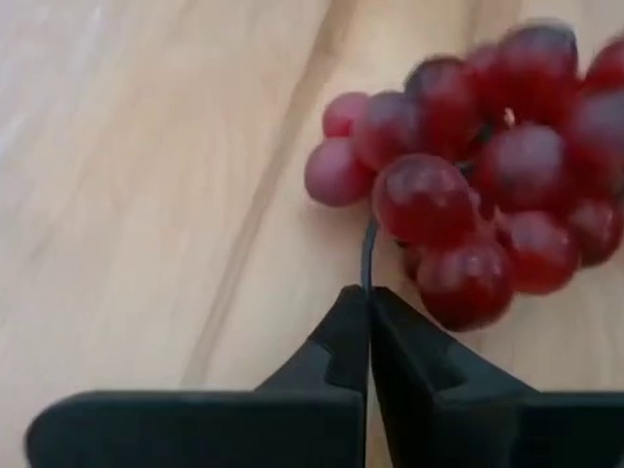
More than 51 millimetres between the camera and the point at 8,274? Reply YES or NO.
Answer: YES
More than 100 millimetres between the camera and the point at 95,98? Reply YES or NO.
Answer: YES
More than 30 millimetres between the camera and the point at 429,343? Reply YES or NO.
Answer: YES
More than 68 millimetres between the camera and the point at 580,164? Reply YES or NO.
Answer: YES
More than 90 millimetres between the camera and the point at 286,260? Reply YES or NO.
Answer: YES
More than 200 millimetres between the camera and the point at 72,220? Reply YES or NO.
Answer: NO
